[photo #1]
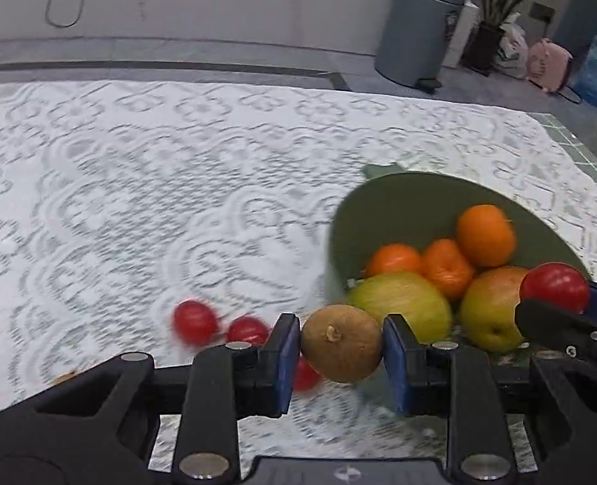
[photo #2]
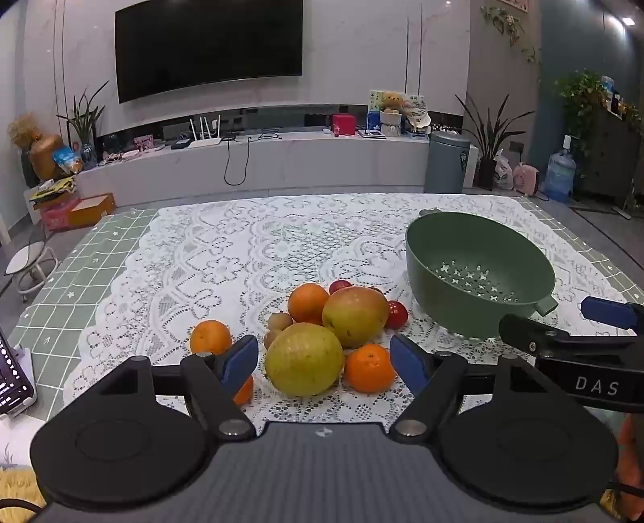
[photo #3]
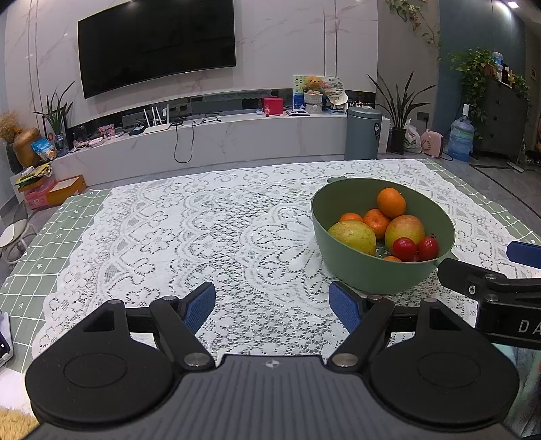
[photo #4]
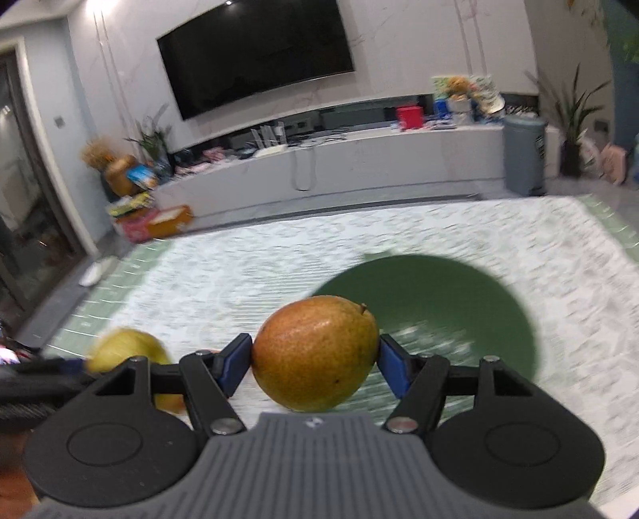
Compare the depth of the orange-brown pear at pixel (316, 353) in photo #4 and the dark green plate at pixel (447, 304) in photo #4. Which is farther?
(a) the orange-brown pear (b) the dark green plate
b
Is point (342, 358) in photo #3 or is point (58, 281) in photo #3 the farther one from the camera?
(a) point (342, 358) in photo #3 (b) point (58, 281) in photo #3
b
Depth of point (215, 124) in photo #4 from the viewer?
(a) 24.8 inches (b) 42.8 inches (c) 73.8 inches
c
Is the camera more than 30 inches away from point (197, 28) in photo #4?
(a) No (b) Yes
b
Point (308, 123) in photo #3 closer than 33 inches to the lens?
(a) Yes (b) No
b
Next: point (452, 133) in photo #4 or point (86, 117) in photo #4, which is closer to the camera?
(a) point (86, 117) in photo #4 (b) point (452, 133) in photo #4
b
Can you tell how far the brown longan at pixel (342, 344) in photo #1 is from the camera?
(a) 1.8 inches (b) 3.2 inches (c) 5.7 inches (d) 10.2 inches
c
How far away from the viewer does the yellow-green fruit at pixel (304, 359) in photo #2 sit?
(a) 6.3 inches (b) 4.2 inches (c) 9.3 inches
c
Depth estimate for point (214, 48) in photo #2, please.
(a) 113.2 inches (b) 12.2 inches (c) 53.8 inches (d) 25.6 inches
c
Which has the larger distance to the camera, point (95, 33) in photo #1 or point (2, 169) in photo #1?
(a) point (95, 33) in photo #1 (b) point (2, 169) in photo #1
a
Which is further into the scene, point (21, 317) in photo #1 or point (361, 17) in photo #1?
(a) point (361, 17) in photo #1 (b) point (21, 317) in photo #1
a
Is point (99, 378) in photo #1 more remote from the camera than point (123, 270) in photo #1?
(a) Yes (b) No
b
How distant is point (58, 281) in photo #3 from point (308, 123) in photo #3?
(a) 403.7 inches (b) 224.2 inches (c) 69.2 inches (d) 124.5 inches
c
